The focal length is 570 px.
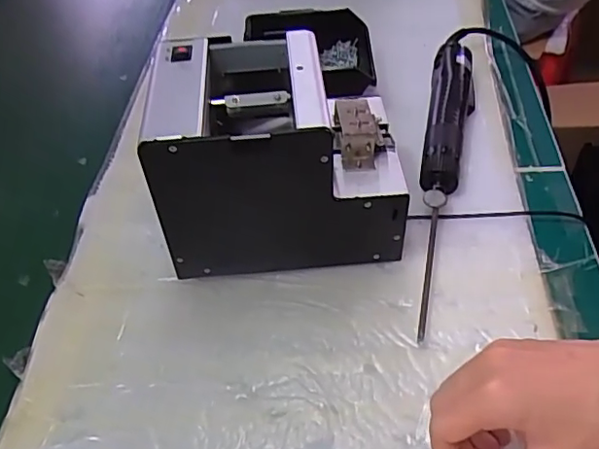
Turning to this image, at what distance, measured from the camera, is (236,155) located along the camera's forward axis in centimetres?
37.0

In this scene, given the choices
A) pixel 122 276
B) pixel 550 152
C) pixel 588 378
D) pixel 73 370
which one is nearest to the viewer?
pixel 588 378

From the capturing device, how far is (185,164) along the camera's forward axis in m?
0.373

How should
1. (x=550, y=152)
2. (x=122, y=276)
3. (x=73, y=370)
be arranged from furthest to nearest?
(x=550, y=152), (x=122, y=276), (x=73, y=370)

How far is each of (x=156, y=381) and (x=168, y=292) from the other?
79 millimetres

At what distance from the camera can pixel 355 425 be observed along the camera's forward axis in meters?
0.373

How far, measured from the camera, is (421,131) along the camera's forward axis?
619mm

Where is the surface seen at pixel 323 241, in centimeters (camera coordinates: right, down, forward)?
(1.8, 1.3, 44.1)

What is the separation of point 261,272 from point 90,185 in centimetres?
21.7

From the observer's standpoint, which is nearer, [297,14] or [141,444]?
[141,444]

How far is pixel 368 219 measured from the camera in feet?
1.388

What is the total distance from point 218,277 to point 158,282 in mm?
51

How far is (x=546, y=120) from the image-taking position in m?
0.588

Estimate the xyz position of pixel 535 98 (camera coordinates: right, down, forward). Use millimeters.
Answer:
(253, -135, 613)

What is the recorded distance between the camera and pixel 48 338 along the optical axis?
440mm

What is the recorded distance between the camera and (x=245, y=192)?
15.62 inches

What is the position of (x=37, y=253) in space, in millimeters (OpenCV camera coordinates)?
(-239, 26, 522)

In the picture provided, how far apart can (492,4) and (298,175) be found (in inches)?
20.69

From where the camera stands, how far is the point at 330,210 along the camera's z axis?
41.6 centimetres

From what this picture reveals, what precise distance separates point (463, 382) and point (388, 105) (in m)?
0.368

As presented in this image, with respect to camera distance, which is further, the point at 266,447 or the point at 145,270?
the point at 145,270

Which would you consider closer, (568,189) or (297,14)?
(568,189)

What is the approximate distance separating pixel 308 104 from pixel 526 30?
3.209 ft
